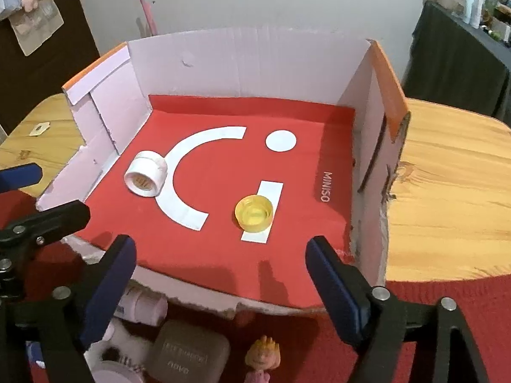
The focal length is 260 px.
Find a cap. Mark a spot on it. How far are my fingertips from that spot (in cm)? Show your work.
Where the fingertips would meet: at (223, 251), depth ≈ 12.9 cm
Cap: at (253, 212), depth ≈ 21.6 cm
Forward = object depth - fingertip depth = 21.6 - 12.9 = 8.7 cm
Right of the fingertips ≈ 2.6 cm
Down from the fingertips ≈ -0.9 cm
Distance = √(forward² + right² + down²) = √(8.7² + 2.6² + (-0.9)²) = 9.1 cm
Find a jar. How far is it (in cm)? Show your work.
Location: (146, 173)
Edge pixels: (129, 166), (165, 182)
Span in the image = √((165 - 129)² + (182 - 166)²) = 39 px
Actual span ≈ 3.6 cm
Distance from the camera = focal length × actual span / span in the image = 260 × 3.6 / 39 = 24.0 cm
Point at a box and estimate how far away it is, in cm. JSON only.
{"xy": [255, 68], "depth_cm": 25.6}
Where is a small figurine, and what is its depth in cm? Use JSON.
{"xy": [257, 370], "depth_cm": 13.0}
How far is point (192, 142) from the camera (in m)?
0.291
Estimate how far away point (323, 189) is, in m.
0.220
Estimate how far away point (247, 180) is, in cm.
24.5
